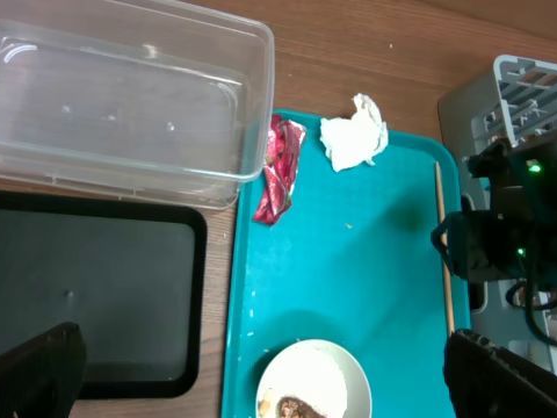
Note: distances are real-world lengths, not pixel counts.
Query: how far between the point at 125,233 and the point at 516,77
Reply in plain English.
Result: Roughly 0.55 m in a straight line.
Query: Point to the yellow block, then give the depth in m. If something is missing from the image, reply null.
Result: null
